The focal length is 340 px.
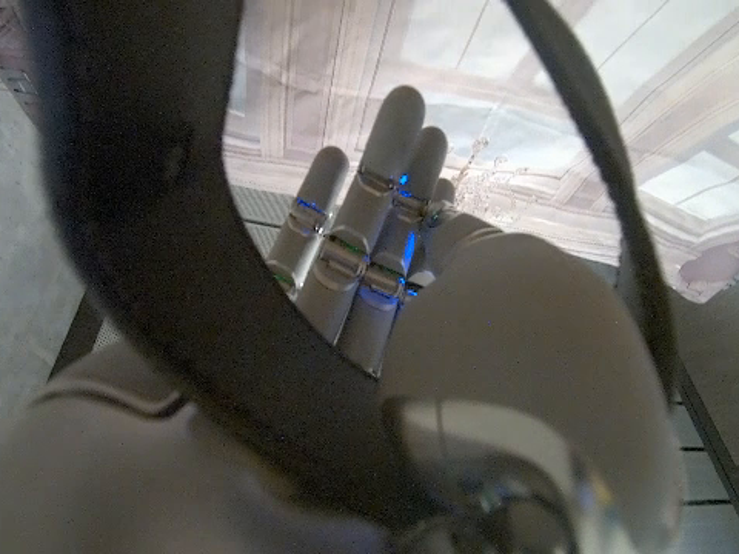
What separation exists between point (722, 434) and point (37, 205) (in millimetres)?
2724

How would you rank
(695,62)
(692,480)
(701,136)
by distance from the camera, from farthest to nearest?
(692,480) > (701,136) > (695,62)

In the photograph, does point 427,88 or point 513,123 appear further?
point 513,123

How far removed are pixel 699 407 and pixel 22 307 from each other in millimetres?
2657

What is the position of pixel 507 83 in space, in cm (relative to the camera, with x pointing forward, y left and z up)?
(47.6, -18.6, 24.2)

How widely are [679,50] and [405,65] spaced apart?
0.342m

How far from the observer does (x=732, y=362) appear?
1593 mm

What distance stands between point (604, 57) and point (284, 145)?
17.68 inches

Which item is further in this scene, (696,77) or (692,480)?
(692,480)

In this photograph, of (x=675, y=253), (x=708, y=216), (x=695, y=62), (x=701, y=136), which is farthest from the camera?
(x=675, y=253)

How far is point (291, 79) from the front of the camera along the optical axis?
458 millimetres

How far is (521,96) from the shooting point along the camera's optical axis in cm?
49.5

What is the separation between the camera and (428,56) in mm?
436

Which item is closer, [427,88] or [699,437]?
[427,88]

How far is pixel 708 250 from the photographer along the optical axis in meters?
0.753

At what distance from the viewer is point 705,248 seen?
752 millimetres

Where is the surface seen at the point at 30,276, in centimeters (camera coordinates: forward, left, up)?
(82.2, 82.8, 0.0)

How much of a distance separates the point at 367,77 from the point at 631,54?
0.338 m

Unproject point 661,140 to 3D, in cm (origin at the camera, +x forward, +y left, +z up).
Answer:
(57.0, -47.3, 20.3)

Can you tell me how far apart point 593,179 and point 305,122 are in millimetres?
533

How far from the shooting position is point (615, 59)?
456mm

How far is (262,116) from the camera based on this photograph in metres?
0.500

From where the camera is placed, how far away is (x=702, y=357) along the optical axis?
169.9 cm
